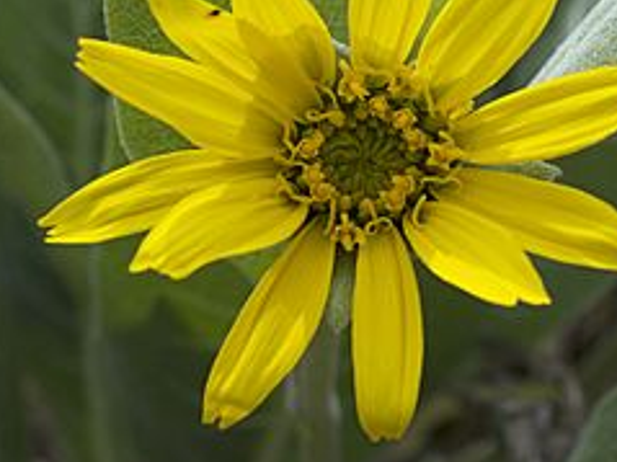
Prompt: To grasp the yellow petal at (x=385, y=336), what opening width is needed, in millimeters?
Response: About 9 mm across.

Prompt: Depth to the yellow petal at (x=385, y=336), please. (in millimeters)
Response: 375 mm or so.

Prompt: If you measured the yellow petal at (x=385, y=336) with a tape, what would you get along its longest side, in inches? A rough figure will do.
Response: I make the yellow petal at (x=385, y=336) about 1 in.

